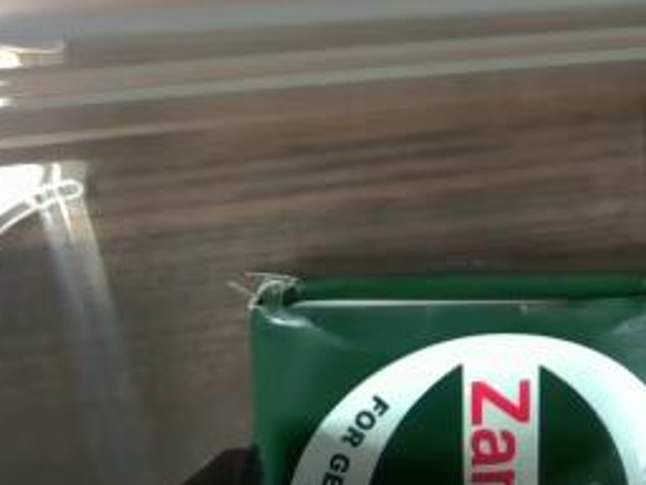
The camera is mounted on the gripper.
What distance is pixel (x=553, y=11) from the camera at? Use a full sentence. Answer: In camera coordinates, pixel (x=553, y=11) has a depth of 5.0 in.
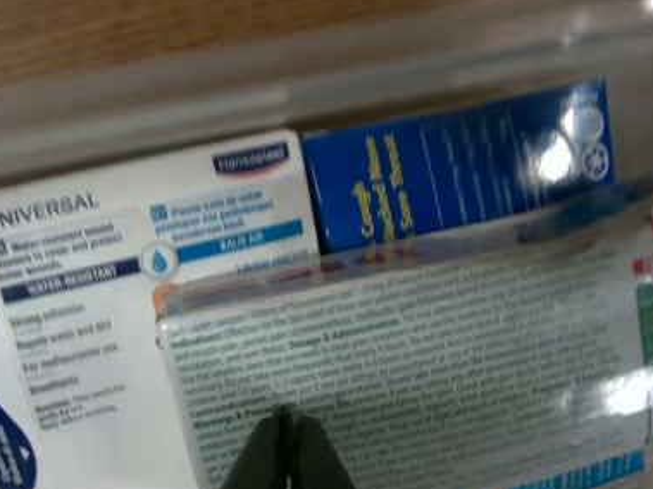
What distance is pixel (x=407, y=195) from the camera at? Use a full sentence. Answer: In camera coordinates, pixel (x=407, y=195) has a depth of 4.7 in.
